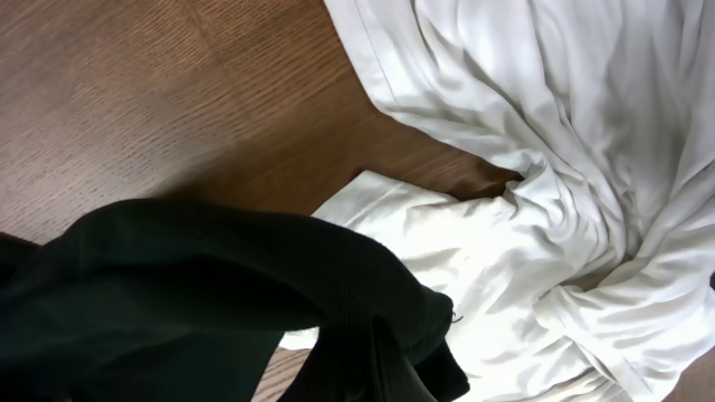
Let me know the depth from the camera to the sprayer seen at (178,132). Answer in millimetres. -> can't see any sprayer
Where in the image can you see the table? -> (146,102)
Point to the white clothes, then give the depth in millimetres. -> (559,146), 214mm
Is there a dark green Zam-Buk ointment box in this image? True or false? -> false
